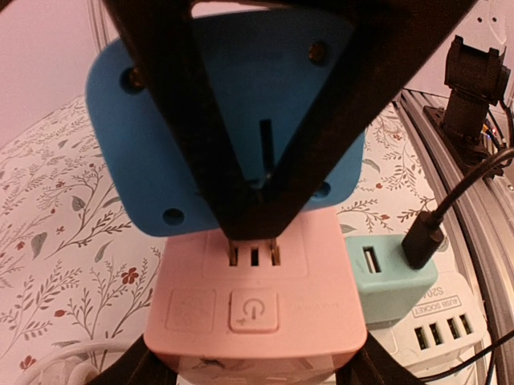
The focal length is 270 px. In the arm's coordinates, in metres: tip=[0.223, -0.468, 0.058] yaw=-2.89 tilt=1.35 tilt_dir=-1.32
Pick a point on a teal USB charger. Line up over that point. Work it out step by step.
Teal USB charger: at (389, 286)
Going straight down, the gripper lands at: (255, 329)
Offset right in the image ≈ 0.047 m
Offset up in the image ≈ 0.003 m
Image right, in the arm's axes = (cos(yaw), sin(yaw)) = (cos(-2.89), sin(-2.89)) = (-0.969, -0.249)
Image up, in the arm's axes = (-sin(yaw), cos(yaw)) = (0.249, -0.969)
Move = offset right × image right + offset up × image up = 0.047 × (-0.969, -0.249) + 0.003 × (0.249, -0.969) = (-0.045, -0.015) m
New position = tip + move = (0.223, -0.468) + (-0.045, -0.015) = (0.178, -0.483) m
Distance to move = √((-0.045)² + (-0.015)²) = 0.047 m
Lined up before moving (within 0.02 m)? 0.047 ≥ 0.02, so no
